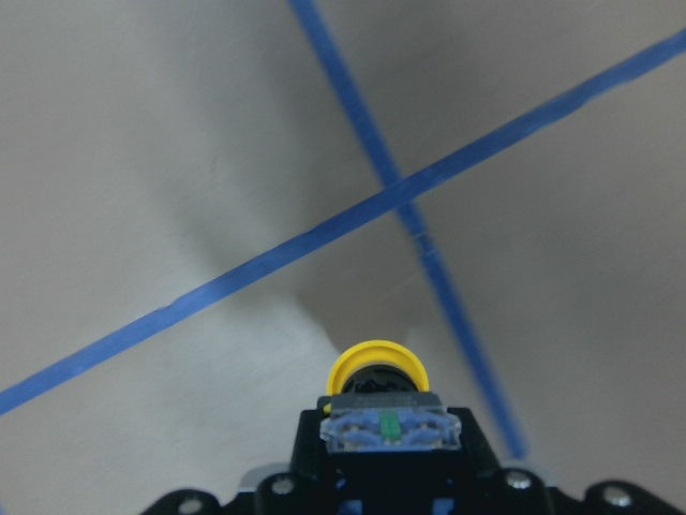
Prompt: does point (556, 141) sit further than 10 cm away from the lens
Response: Yes

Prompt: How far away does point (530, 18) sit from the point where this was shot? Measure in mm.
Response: Estimated at 211 mm.

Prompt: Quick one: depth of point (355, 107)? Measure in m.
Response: 0.216 m, roughly.

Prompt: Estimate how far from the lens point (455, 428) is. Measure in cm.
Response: Roughly 12.9 cm from the viewpoint.

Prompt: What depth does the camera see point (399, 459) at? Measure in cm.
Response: Somewhere near 12.1 cm.

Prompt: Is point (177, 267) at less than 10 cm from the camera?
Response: No

